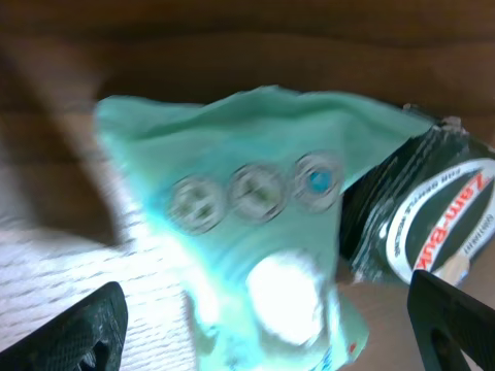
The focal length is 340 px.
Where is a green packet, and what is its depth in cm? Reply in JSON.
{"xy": [428, 206], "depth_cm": 10.9}
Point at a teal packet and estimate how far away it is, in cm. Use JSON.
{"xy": [239, 165], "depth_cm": 8.4}
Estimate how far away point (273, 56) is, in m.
0.100
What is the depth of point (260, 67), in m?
0.100
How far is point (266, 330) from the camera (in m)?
0.098
